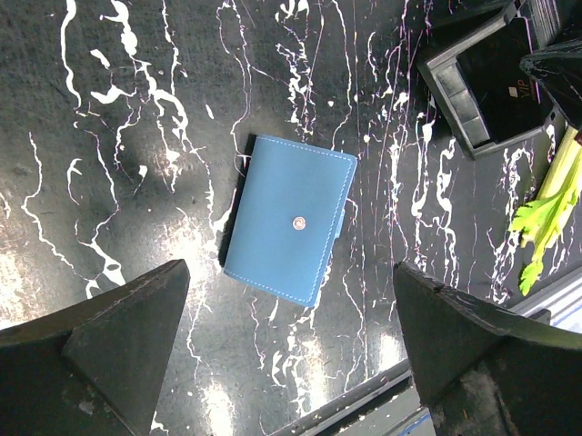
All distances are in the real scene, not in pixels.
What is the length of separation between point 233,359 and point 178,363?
1.76 inches

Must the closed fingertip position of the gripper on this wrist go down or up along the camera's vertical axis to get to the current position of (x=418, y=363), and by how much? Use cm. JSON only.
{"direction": "down", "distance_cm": 2.8}

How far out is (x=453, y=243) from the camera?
1.357ft

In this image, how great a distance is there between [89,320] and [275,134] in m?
0.212

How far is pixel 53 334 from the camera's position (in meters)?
0.068

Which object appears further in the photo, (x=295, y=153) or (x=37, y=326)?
(x=295, y=153)

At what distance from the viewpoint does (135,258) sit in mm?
236

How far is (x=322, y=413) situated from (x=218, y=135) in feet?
0.958

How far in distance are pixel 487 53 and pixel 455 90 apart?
0.244 feet

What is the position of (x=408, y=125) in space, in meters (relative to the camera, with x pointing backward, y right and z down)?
(-0.338, 0.111, -0.092)

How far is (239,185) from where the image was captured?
0.263m

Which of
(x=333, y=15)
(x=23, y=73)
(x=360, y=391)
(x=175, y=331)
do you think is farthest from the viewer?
(x=360, y=391)

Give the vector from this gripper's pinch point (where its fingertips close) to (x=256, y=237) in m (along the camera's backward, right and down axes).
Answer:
(-0.102, -0.023, -0.008)

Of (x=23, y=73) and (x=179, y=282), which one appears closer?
(x=179, y=282)

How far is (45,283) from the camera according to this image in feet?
0.695

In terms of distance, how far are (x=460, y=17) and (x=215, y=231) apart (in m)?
0.280

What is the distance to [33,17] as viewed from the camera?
0.608 feet

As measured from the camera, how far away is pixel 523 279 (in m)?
0.516

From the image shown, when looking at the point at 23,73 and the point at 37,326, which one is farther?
the point at 23,73

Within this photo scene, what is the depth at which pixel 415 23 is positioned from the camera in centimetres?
31.8

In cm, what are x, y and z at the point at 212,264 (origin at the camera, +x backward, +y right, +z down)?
(-26.5, -6.0, 3.2)

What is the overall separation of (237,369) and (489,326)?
0.254 m

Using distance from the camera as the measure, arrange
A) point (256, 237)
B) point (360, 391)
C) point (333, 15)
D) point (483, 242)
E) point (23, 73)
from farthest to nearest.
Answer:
point (483, 242)
point (360, 391)
point (333, 15)
point (256, 237)
point (23, 73)

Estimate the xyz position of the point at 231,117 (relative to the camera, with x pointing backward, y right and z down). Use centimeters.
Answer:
(-25.0, -4.3, -7.3)

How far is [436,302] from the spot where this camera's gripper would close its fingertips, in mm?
63

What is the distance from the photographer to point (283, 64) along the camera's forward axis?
261mm

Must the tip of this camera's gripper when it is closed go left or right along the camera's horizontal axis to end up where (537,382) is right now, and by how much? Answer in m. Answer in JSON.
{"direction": "right", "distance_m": 0.045}
